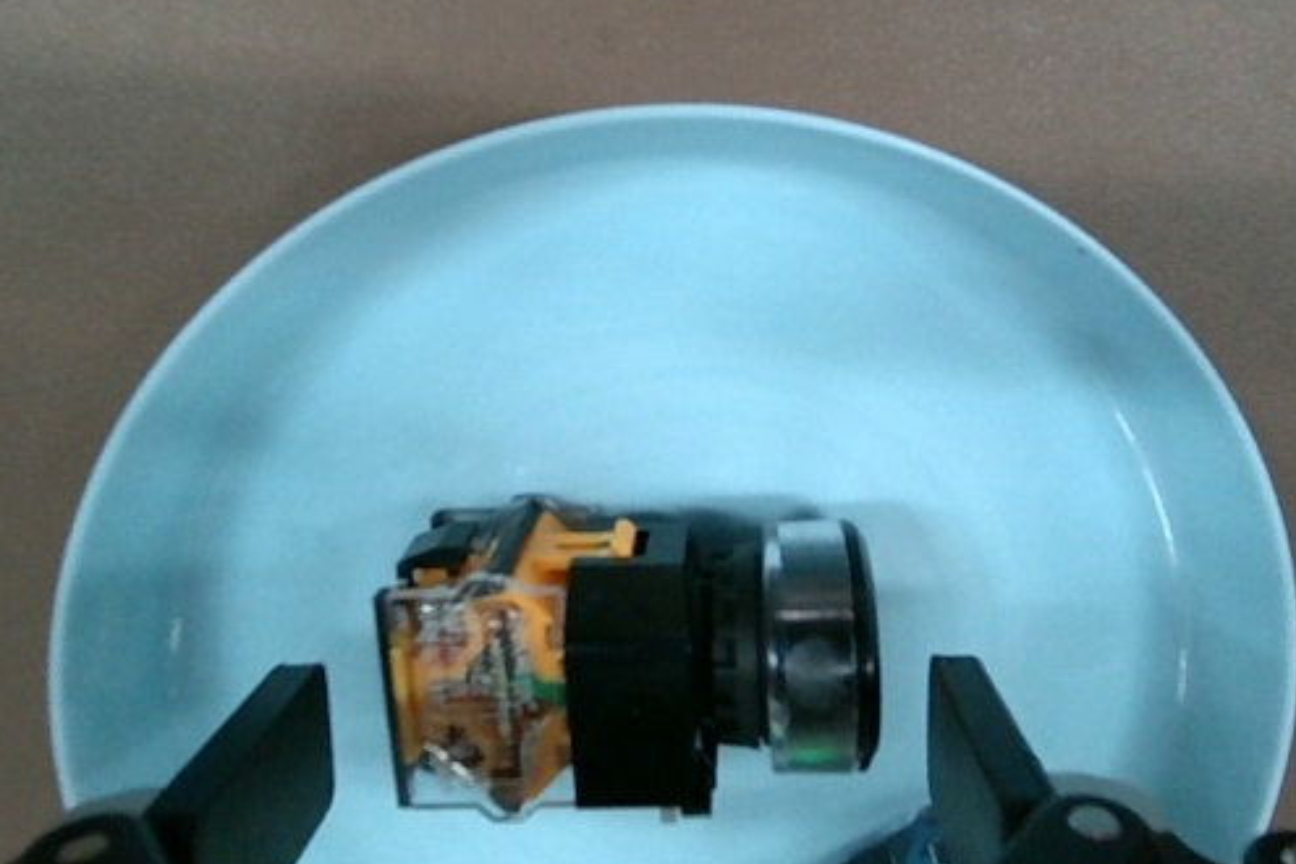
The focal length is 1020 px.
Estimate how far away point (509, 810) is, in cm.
13.8
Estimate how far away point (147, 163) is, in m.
0.151
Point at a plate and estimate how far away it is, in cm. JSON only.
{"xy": [642, 305], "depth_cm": 15.6}
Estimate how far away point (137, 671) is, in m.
0.156
